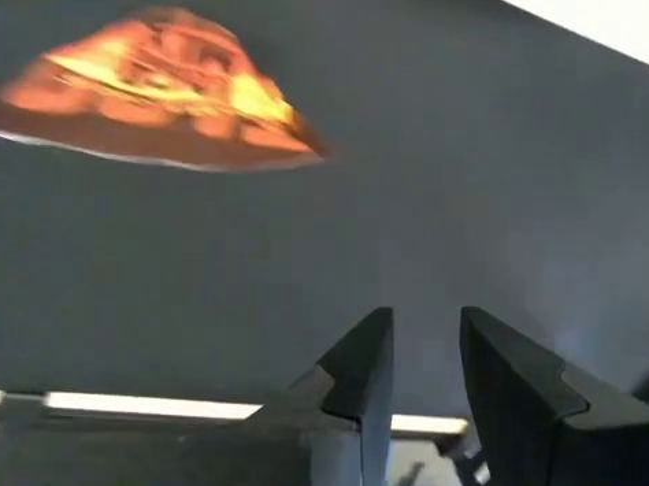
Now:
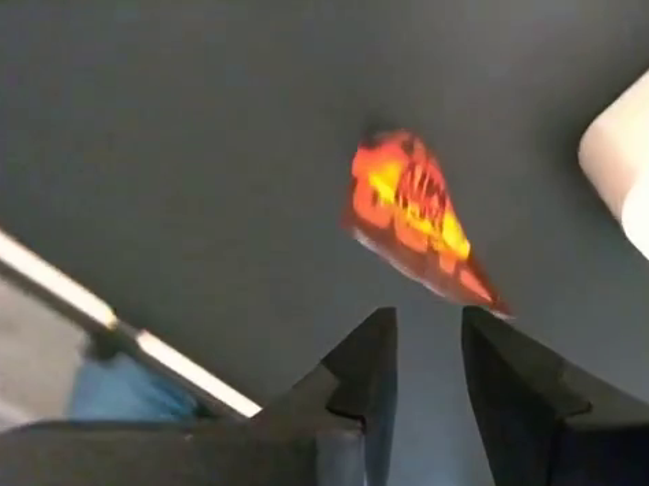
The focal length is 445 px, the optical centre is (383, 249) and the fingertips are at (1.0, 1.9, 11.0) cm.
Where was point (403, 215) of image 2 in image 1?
[127, 92]
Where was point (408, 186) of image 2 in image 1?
[148, 59]
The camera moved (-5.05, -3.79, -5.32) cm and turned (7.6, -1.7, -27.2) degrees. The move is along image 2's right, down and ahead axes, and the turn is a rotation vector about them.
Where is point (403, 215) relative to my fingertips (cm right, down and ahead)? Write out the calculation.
Same point in image 1: (127, 92)
Lens distortion: small
Corrected for the turn = (127, 92) rotated by (-7.6, 1.7, 27.2) degrees = (236, 67)
Disparity in x = 236 - 403 = -167 px
Pixels from centre = 236 - 383 = -147 px
Depth = (focal length * move right - pixels from centre * move ahead) / disparity = (445 * (-5.05) - (-147) * (-5.32)) / (-167) = (-2247.25 - 782.04) / (-167) = -3029.29 / (-167) = 18.1 cm
Right of the camera = (x - centre x) * depth / focal length = (403 - 383) * 18.1 / 445 = 0.8 cm
Down from the camera = (y - centre y) * depth / focal length = (215 - 249) * 18.1 / 445 = -1.4 cm
Offset = (right, down, depth) - fingertips = (0.8, -1.4, 18.1) - (1.0, 1.9, 11.0) = (-0.2, -3.3, 7.1) cm
Between the fingers? no
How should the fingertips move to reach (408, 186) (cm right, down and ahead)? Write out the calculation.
Same point in image 1: (148, 59)
Lens distortion: small
Corrected for the turn = (148, 59) rotated by (-7.6, 1.7, 27.2) degrees = (268, 49)
Disparity in x = 268 - 408 = -140 px
Pixels from centre = 268 - 383 = -115 px
Depth = (focal length * move right - pixels from centre * move ahead) / disparity = (445 * (-5.05) - (-115) * (-5.32)) / (-140) = (-2247.25 - 611.8) / (-140) = -2859.05 / (-140) = 20.4 cm
Right of the camera = (x - centre x) * depth / focal length = (408 - 383) * 20.4 / 445 = 1.1 cm
Down from the camera = (y - centre y) * depth / focal length = (186 - 249) * 20.4 / 445 = -2.9 cm
Offset = (right, down, depth) - fingertips = (1.1, -2.9, 20.4) - (1.0, 1.9, 11.0) = (0.1, -4.8, 9.4) cm
Between the fingers? no
